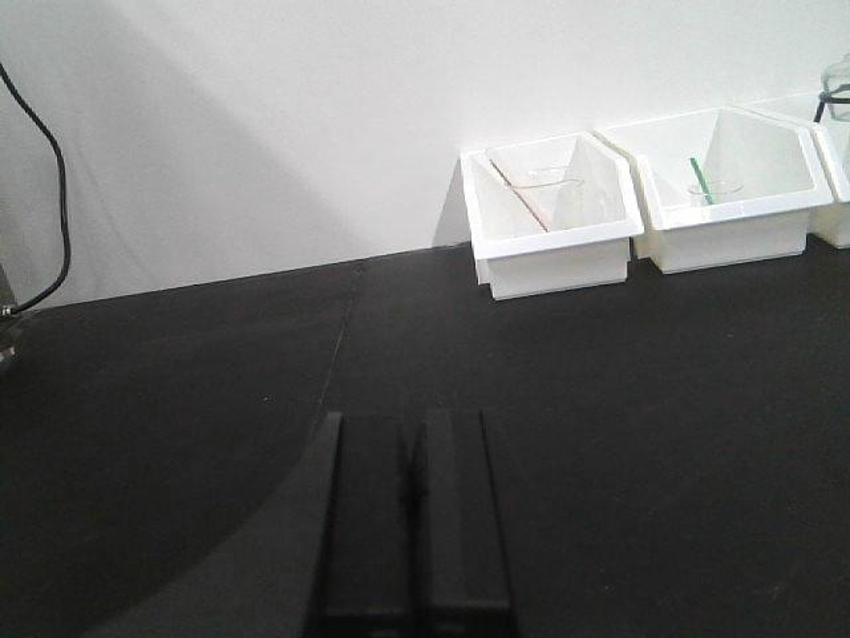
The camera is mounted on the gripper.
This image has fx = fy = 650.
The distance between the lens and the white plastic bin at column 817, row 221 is 0.634m.
